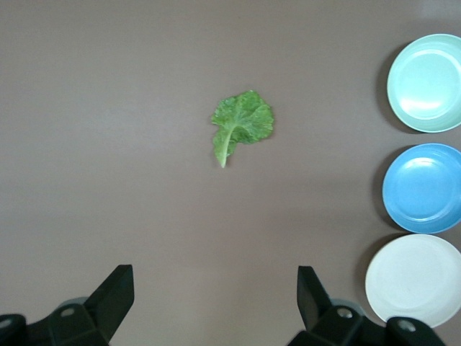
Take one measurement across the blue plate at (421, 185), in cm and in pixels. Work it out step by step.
Actual size ~ 19.3 cm
Edge pixels: (421, 145), (421, 233)
Apparent size = 233 - 145 = 88 px
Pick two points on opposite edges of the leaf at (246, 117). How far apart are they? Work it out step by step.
Actual size ~ 14.0 cm
Edge pixels: (212, 141), (266, 103)
Apparent size = sqrt((266 - 212)**2 + (141 - 103)**2) = 66 px
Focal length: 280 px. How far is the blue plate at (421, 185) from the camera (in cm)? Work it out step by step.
Depth = focal length * actual size / apparent size = 280 * 19.3 / 88 = 61.4 cm
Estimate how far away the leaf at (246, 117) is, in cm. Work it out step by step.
Depth = focal length * actual size / apparent size = 280 * 14.0 / 66 = 59.4 cm
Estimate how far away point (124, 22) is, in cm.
59.2
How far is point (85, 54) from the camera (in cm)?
59.9
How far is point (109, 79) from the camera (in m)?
0.60
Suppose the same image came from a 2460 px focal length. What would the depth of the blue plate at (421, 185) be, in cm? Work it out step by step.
Depth = focal length * actual size / apparent size = 2460 * 19.3 / 88 = 539.5 cm
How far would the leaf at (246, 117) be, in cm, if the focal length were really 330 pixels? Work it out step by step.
Depth = focal length * actual size / apparent size = 330 * 14.0 / 66 = 70.0 cm
